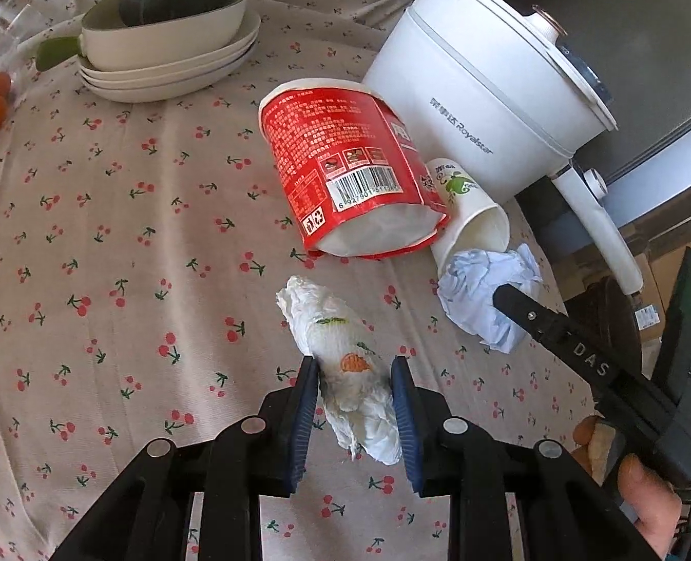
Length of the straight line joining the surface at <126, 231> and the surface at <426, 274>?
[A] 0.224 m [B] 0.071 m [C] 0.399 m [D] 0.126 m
A
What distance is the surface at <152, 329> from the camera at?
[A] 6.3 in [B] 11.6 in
A
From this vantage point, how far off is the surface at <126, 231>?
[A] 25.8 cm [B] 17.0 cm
B
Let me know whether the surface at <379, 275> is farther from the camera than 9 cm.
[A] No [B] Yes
B
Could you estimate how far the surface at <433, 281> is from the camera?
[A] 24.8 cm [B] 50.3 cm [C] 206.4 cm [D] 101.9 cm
A
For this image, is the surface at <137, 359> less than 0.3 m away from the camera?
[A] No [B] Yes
B
